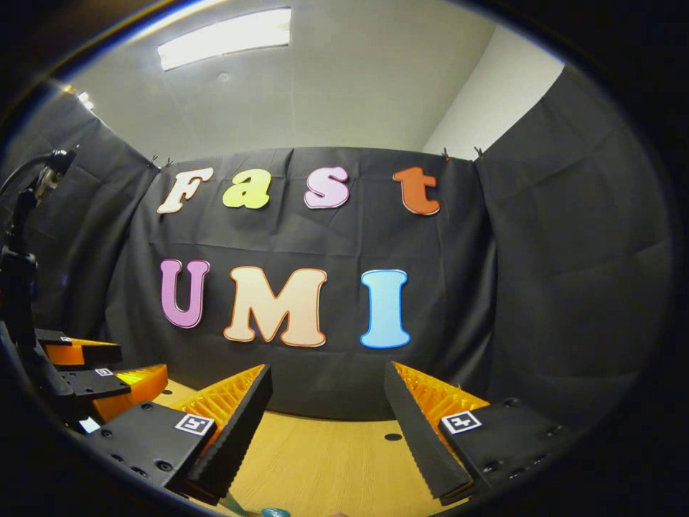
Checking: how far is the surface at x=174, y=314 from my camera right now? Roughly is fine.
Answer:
Close to 696 mm.
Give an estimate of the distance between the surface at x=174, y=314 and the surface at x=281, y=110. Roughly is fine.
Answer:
It's about 2323 mm.
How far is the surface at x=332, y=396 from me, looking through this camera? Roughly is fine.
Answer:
Its depth is about 667 mm.
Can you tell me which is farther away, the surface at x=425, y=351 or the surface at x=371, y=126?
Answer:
the surface at x=371, y=126
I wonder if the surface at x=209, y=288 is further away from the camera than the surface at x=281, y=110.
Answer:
no
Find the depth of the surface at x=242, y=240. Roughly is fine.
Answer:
About 845 mm from the camera.
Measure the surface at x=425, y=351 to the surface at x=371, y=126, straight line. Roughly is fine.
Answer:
Roughly 2471 mm.
